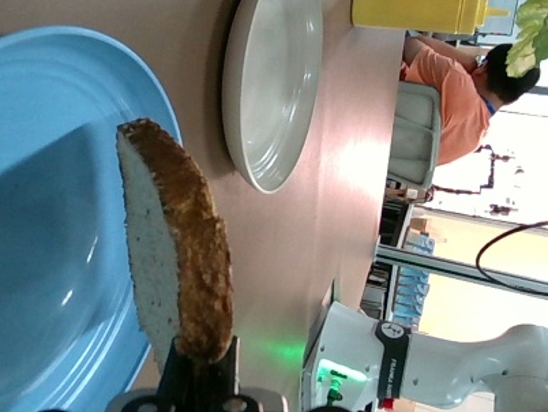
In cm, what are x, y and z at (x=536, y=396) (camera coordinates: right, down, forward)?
(39.4, 28.5, 84.3)

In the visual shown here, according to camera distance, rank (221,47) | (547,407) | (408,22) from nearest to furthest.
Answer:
(221,47) → (408,22) → (547,407)

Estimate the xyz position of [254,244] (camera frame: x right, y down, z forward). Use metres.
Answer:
(-0.020, 0.038, 0.533)

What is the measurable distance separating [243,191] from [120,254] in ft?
0.655

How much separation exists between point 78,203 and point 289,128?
12.58 inches

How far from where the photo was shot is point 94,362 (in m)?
0.277

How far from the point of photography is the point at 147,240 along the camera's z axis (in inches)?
6.43

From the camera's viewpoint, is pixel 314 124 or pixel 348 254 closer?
pixel 314 124

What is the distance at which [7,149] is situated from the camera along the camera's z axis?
0.196 metres

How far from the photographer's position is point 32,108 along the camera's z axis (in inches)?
8.05

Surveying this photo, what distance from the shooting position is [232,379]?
0.452 ft

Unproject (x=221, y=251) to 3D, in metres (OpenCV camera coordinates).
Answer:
(-0.014, 0.012, 0.139)

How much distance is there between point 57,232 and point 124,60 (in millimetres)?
84

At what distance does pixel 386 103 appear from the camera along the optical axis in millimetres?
1306

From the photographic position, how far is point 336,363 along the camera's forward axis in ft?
2.997

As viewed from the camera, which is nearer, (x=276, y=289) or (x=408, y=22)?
(x=276, y=289)

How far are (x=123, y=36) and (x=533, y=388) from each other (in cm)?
84.6

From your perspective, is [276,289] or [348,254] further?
[348,254]

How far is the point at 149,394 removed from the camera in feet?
0.438

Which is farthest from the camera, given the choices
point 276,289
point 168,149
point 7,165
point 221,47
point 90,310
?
point 276,289

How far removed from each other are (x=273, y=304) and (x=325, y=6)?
0.361 meters

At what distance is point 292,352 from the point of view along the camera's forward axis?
2.602 ft

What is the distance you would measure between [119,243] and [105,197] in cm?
3.1
